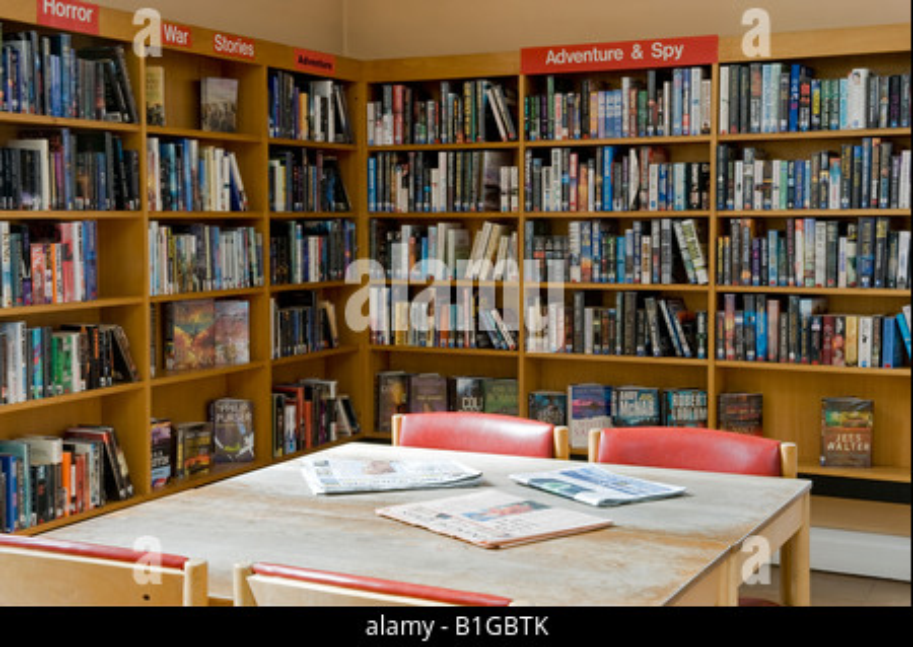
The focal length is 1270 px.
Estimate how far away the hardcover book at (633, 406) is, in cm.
523.4
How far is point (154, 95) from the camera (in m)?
4.45
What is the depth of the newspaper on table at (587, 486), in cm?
281.2
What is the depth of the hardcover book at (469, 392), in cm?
553.5
